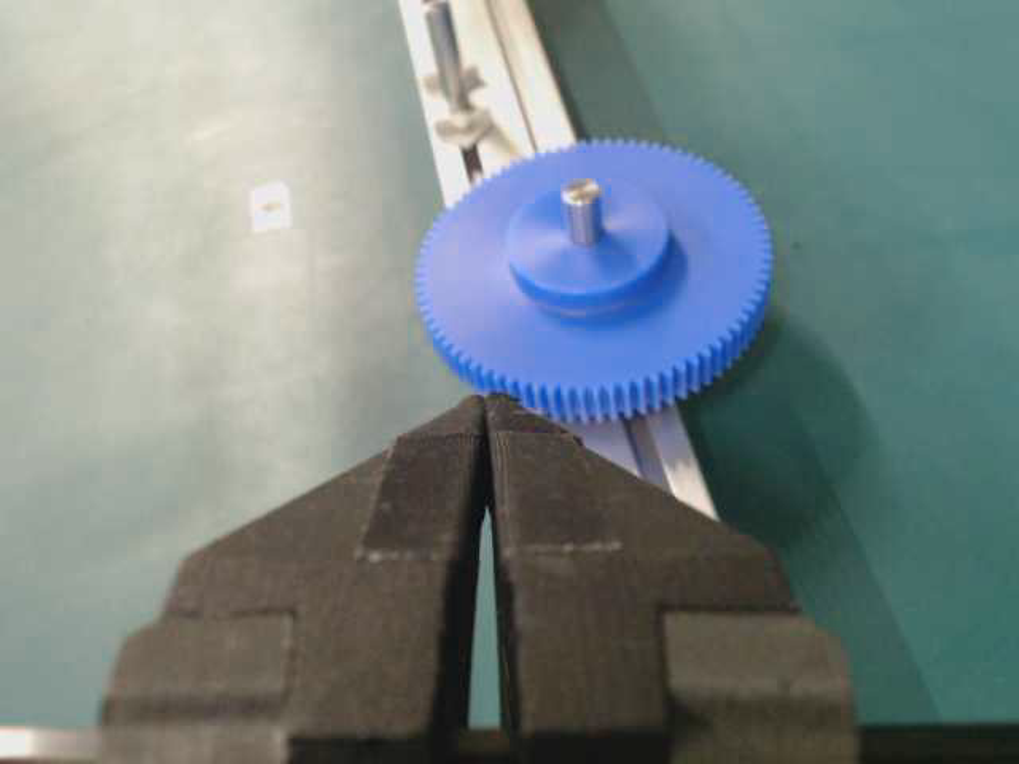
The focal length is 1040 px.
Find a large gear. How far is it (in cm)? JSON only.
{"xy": [616, 327], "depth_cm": 33.2}
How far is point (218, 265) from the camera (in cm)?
46.0
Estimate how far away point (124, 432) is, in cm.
41.0
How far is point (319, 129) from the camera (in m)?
0.51
